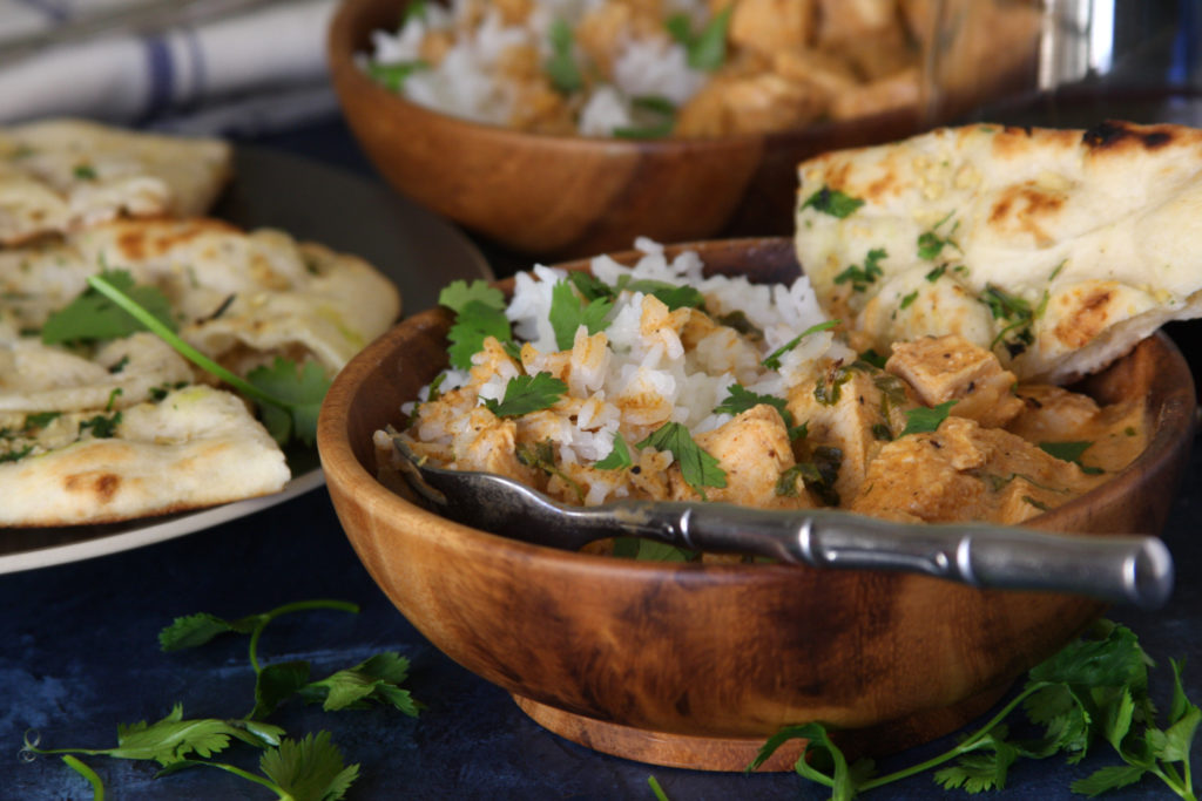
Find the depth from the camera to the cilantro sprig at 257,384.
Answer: The cilantro sprig at 257,384 sits about 19.8 in away.
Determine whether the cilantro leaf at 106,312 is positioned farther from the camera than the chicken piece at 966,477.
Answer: Yes.
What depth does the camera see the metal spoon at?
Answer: It's roughly 14.0 in from the lens.
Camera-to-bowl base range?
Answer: The camera is 15.9 in from the bowl base.
